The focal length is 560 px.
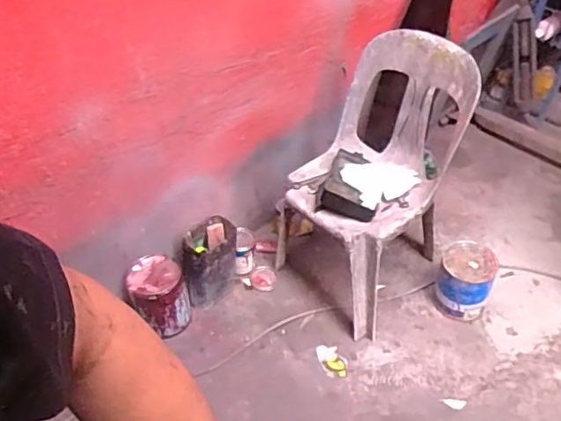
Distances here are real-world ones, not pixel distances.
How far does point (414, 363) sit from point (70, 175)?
1.123 m

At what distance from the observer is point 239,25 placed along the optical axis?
1.518m

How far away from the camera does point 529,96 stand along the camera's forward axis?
8.096 ft

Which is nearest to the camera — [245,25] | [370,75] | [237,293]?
[245,25]

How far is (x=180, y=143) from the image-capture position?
1.574 meters

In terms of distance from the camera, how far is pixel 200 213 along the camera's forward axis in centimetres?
175.9

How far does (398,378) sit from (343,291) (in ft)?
1.171

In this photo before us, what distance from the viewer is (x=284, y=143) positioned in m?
1.928

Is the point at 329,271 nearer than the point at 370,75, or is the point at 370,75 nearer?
the point at 370,75

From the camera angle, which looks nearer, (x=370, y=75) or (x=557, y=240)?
(x=370, y=75)

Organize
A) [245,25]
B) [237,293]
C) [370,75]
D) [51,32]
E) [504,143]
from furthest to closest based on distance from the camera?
[504,143], [237,293], [370,75], [245,25], [51,32]

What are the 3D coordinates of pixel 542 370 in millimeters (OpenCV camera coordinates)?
(772, 469, 1634)

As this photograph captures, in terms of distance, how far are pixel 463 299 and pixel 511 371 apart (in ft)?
0.812

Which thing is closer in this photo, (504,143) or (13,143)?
(13,143)

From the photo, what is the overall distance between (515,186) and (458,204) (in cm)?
30.7

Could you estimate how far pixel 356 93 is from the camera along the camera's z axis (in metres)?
1.745

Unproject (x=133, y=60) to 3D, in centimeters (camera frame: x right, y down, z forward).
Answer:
(-35.1, -35.8, 132.9)

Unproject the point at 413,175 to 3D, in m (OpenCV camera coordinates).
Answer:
(0.408, -0.107, 1.701)

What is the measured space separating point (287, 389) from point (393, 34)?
3.542 feet

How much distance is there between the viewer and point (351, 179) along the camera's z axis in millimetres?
1682

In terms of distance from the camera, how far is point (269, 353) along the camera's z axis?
170.5 cm

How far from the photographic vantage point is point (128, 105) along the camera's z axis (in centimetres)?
138.0

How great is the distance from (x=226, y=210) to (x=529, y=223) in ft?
3.845
